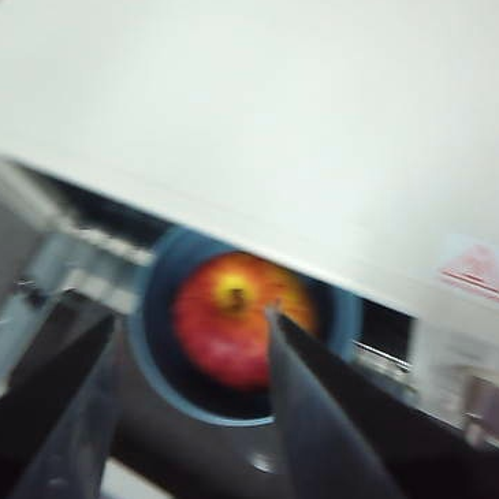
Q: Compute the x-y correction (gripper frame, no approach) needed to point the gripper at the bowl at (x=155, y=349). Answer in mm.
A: Left 22 millimetres; down 109 millimetres
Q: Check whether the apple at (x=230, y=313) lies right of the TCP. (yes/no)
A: Yes
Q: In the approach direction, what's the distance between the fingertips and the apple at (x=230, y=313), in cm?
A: Approx. 15.1 centimetres
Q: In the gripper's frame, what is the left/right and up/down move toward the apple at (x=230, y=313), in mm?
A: Right 16 millimetres; down 86 millimetres
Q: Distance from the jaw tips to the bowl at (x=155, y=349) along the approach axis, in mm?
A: Approx. 154 millimetres
